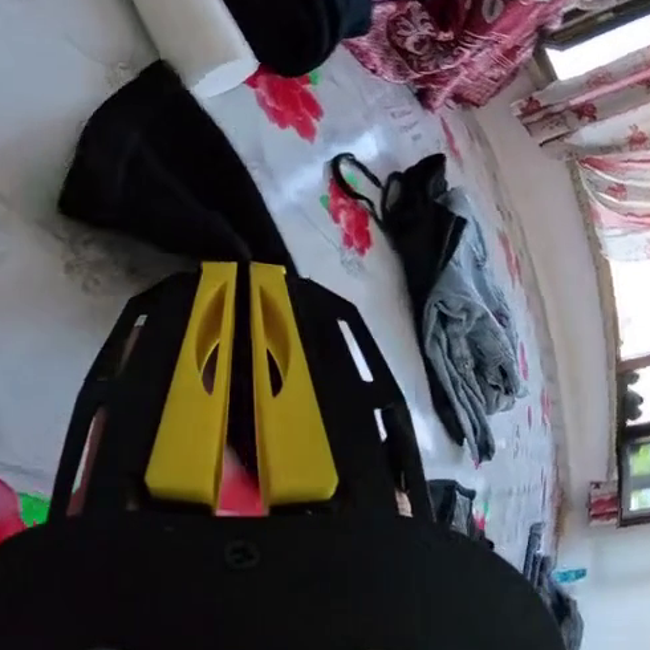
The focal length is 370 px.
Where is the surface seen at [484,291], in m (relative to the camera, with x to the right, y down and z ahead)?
(0.237, -0.043, 0.532)

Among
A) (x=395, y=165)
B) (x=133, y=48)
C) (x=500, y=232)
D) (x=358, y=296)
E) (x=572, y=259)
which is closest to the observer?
(x=133, y=48)

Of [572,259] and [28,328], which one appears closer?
[28,328]

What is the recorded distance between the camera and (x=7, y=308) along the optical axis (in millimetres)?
128

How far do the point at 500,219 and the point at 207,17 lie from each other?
4.901ft

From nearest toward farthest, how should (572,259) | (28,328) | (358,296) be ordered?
1. (28,328)
2. (358,296)
3. (572,259)

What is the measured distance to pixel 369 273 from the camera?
15.57 inches

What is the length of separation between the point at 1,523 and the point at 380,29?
88.6 centimetres

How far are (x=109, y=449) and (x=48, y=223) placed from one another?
14.8cm

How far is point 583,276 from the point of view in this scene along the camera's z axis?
1736mm

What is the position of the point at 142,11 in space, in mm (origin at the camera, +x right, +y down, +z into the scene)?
(-128, -233, 190)

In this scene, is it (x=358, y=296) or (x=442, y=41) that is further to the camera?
(x=442, y=41)

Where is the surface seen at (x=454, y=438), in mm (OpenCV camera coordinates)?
(196, 171, 543)

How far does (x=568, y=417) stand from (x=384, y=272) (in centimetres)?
230.0

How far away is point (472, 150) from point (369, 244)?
3.988 ft

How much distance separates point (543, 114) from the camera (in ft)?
4.449

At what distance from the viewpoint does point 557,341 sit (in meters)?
1.930

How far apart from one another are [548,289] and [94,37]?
2.185m

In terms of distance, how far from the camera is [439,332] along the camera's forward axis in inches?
19.53

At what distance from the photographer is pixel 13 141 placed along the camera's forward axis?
0.430 feet

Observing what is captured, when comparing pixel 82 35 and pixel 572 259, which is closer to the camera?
pixel 82 35

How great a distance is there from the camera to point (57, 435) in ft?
0.463

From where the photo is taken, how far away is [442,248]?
1.577 feet
